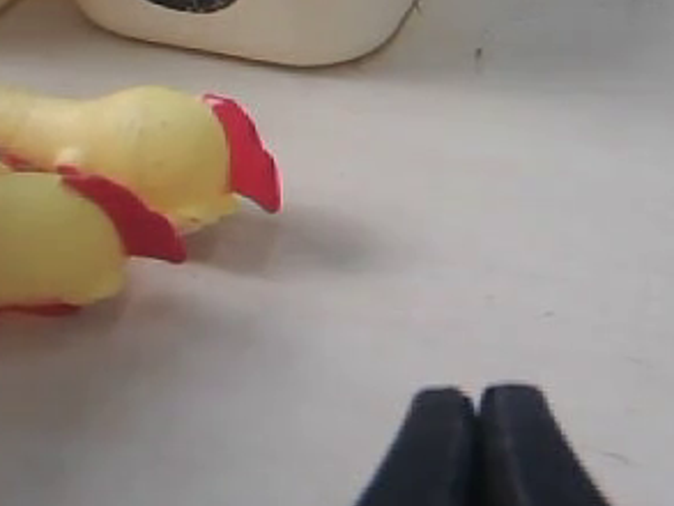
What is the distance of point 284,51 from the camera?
50.5 cm

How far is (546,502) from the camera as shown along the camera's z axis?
0.091m

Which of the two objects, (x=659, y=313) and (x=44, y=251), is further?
(x=659, y=313)

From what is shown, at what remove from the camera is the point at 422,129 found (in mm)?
478

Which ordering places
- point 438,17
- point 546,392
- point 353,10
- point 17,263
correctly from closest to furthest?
1. point 17,263
2. point 546,392
3. point 353,10
4. point 438,17

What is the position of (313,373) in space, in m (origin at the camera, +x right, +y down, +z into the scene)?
(-0.007, 0.039, 0.372)

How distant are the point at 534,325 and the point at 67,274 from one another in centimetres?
15.2

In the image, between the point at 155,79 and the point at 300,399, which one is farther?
the point at 155,79

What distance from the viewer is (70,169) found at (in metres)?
0.372

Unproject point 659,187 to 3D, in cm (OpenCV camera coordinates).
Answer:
(12.9, -2.6, 44.5)

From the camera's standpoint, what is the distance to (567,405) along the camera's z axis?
35.7 cm

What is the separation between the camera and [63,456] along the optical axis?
350 millimetres

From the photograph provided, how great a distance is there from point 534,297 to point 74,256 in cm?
15.4

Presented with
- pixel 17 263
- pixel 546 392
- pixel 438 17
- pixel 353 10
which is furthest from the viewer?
pixel 438 17

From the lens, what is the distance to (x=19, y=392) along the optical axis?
0.370 meters

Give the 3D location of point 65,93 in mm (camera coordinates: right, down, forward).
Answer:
(-115, -69, 500)

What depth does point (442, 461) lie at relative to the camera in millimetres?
99

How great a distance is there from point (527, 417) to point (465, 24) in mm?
462

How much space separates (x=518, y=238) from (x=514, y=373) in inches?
2.76

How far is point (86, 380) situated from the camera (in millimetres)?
373

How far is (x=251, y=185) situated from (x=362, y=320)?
6.6cm

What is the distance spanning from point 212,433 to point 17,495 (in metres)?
0.055

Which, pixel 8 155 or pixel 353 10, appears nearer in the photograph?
pixel 8 155
